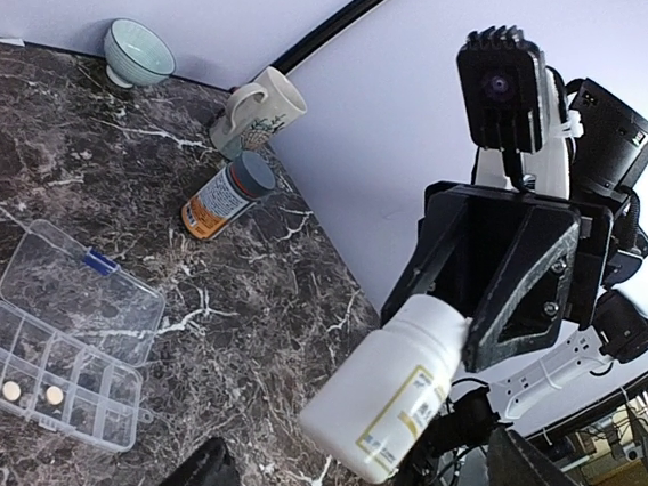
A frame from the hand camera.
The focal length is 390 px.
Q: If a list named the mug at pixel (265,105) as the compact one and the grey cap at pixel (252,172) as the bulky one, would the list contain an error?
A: yes
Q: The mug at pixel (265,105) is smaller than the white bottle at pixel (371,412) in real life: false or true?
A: false
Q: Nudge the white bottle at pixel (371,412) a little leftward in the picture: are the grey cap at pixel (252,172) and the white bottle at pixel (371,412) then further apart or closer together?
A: closer together
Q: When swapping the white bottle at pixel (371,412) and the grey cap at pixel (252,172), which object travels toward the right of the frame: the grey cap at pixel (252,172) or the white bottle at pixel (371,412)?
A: the grey cap
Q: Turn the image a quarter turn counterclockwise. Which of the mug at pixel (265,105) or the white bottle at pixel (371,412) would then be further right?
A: the white bottle
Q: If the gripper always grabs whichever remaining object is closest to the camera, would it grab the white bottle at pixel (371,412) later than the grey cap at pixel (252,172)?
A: no
